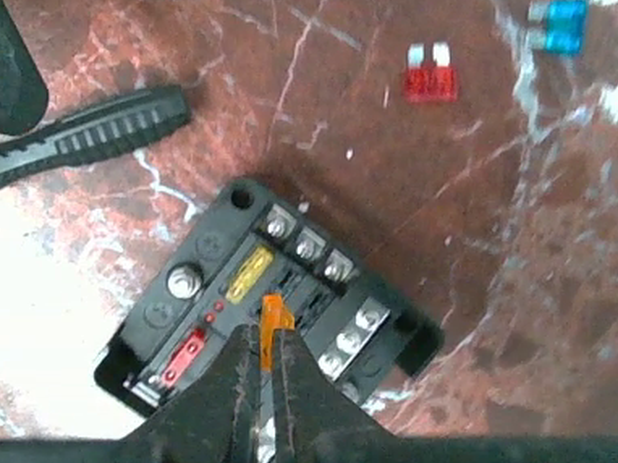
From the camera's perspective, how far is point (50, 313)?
22.6 centimetres

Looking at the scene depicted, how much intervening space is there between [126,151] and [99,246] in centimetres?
3.9

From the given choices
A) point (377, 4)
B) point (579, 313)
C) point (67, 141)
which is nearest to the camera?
point (67, 141)

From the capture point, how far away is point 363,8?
0.223 m

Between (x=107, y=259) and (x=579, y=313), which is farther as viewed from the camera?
(x=579, y=313)

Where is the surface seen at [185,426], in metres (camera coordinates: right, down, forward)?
(-0.017, 0.027, 0.085)

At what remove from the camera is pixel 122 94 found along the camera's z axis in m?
0.218

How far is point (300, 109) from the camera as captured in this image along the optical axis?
0.226 m

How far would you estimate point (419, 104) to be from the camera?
229 millimetres

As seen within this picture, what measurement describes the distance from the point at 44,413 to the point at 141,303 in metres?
0.062

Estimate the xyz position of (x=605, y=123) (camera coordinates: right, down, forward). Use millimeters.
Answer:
(107, -39, 237)

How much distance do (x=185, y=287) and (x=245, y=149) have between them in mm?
53

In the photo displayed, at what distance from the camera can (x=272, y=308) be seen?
0.506ft

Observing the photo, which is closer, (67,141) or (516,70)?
(67,141)

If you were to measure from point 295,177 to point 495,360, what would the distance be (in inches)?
4.12

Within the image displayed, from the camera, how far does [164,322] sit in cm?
21.8

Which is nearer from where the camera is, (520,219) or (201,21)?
(201,21)

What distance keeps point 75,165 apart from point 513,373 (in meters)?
0.179

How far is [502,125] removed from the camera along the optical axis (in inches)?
9.20

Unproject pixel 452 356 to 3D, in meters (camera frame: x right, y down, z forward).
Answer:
(0.054, 0.048, 0.244)

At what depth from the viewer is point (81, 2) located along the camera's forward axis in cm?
21.3

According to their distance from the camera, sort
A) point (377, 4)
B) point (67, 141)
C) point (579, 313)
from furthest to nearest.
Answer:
1. point (579, 313)
2. point (377, 4)
3. point (67, 141)

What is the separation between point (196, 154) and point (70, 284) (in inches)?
2.59
